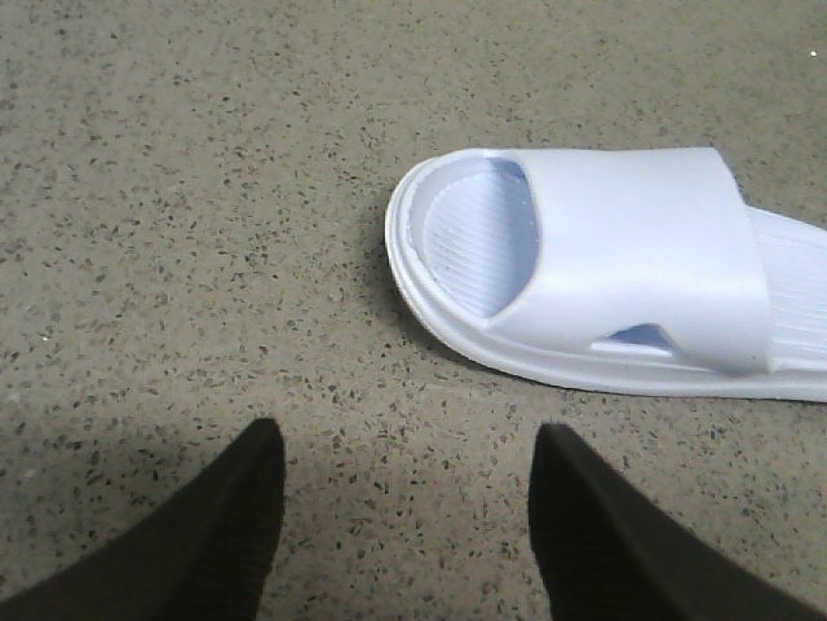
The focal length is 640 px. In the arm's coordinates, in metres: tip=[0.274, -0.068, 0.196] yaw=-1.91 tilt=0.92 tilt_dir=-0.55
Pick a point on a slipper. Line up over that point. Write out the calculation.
Slipper: at (592, 271)
Spot straight below the gripper: (323, 538)
Gap right in the image ≈ 0.075 m
Gap up in the image ≈ 0.080 m
Image right, in the arm's axes = (cos(yaw), sin(yaw)) = (cos(-1.91), sin(-1.91)) = (-0.333, -0.943)
Image up, in the arm's axes = (-sin(yaw), cos(yaw)) = (0.943, -0.333)
Move = gap right × image right + gap up × image up = 0.075 × (-0.333, -0.943) + 0.080 × (0.943, -0.333) = (0.050, -0.097) m
Target = tip + move = (0.274, -0.068) + (0.050, -0.097) = (0.324, -0.165) m
Distance to move = √(0.050² + (-0.097)²) = 0.109 m
Lined up already (within 0.02 m)? 0.109 ≥ 0.02, so no
